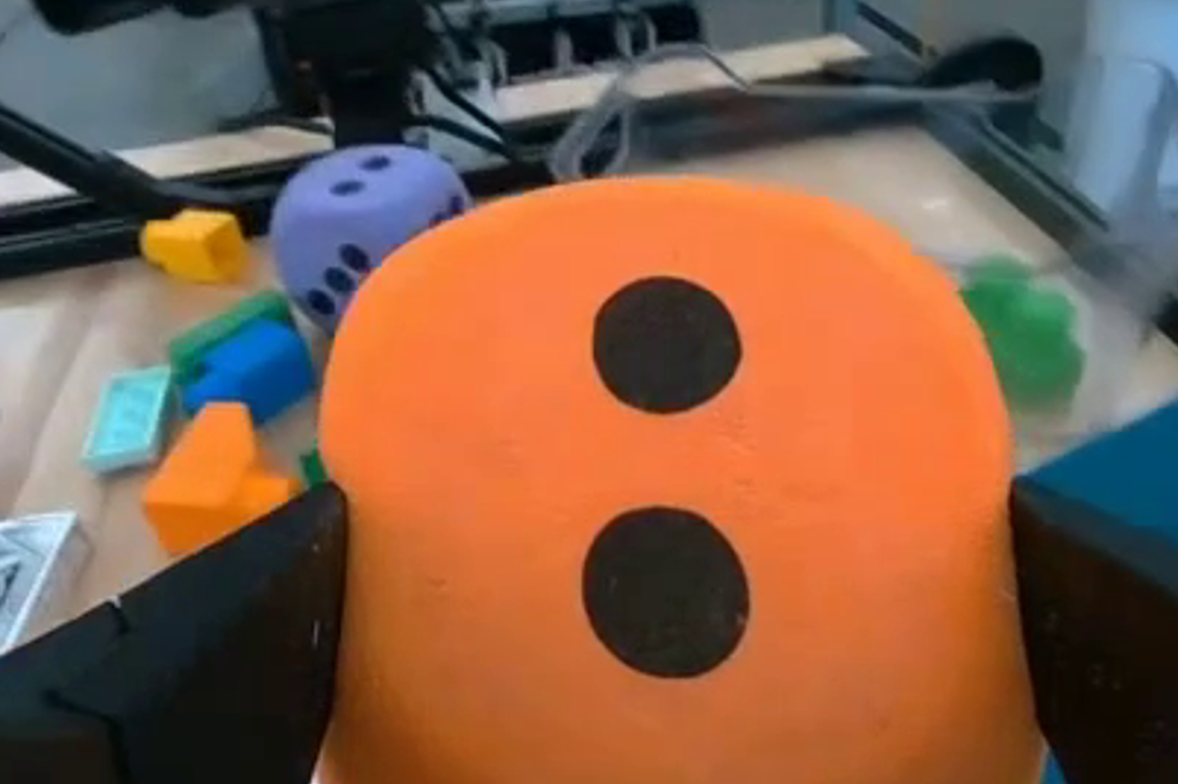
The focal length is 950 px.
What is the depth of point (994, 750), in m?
0.090
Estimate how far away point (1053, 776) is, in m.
0.253
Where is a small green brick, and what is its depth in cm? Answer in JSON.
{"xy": [265, 306], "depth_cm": 48.2}
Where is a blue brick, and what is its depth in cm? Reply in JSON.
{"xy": [259, 368], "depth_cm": 44.7}
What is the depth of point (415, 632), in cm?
9.4
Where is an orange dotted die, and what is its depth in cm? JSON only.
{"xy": [671, 436], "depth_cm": 10.1}
